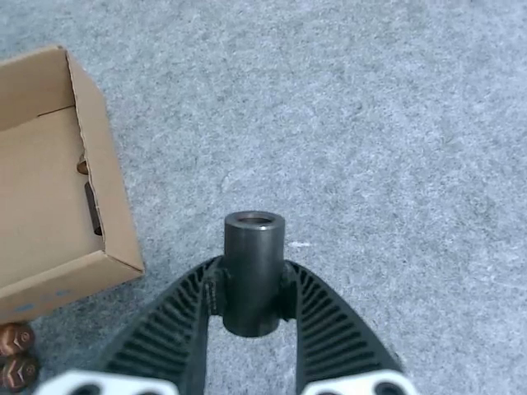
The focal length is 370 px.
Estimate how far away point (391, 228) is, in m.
0.230
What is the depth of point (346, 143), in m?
0.254
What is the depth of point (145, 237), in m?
0.243
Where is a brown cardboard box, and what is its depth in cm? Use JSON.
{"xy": [52, 226], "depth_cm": 24.9}
